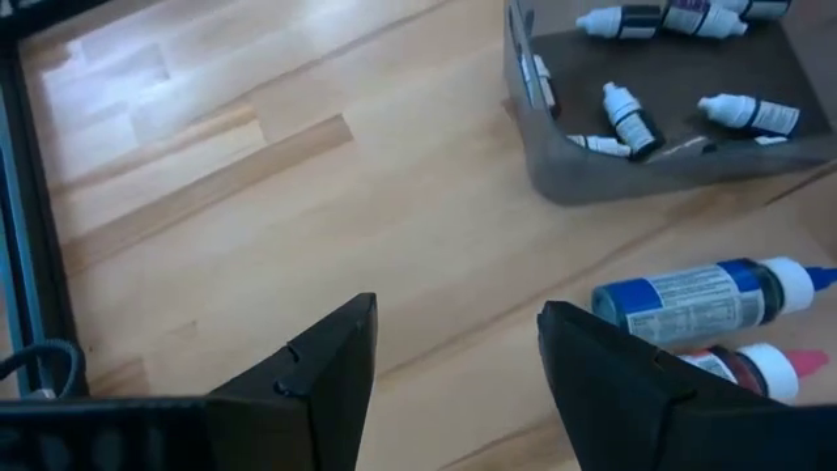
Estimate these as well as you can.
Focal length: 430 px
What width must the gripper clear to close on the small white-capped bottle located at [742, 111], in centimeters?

1.7cm

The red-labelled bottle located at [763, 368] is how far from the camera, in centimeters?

18.9cm

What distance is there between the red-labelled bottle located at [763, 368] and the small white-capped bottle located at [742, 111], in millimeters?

139mm

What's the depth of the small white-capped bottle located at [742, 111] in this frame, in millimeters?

233mm

